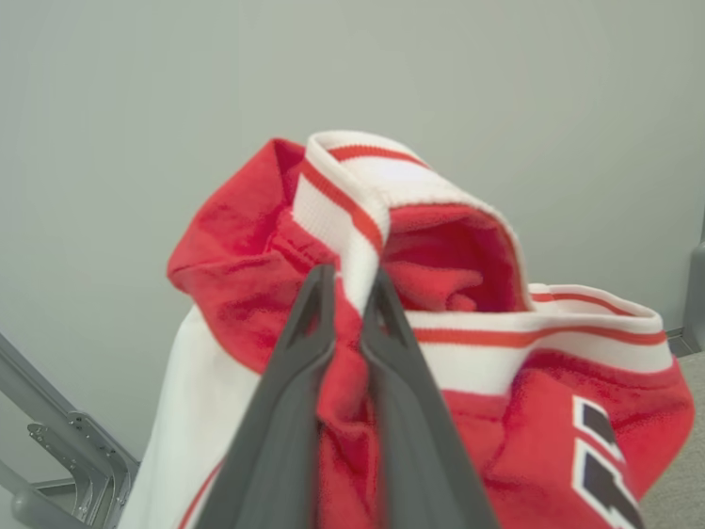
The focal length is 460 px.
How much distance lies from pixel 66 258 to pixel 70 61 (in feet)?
0.762

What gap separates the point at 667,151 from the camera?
51.3cm

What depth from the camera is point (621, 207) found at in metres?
0.549

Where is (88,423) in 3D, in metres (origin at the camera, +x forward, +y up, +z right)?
(0.680, -0.245, -0.406)

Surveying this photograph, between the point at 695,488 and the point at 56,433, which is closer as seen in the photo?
the point at 695,488

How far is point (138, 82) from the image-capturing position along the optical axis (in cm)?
42.6

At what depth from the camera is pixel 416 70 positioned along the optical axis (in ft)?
1.454

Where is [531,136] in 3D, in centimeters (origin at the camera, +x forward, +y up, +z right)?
(49.1, 13.6, 19.0)

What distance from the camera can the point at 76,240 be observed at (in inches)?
20.28

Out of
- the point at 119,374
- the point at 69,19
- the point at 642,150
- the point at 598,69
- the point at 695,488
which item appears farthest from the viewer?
the point at 119,374

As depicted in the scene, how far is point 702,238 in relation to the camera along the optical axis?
584 mm

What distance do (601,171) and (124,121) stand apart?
518mm

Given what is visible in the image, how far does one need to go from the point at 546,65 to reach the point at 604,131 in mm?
105

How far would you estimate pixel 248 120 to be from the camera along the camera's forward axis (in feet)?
1.498

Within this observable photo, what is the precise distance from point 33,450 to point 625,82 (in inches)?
34.11

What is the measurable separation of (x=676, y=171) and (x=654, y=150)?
46mm

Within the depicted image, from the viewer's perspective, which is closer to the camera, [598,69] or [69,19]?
[69,19]

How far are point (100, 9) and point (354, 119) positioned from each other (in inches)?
10.00

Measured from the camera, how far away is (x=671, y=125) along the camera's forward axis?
1.626ft

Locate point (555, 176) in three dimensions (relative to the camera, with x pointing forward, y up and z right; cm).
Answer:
(52.0, 9.9, 22.8)

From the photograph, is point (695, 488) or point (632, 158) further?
point (632, 158)

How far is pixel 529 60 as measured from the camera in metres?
0.446

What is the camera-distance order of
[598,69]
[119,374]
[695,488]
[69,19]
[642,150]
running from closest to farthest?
[695,488]
[69,19]
[598,69]
[642,150]
[119,374]
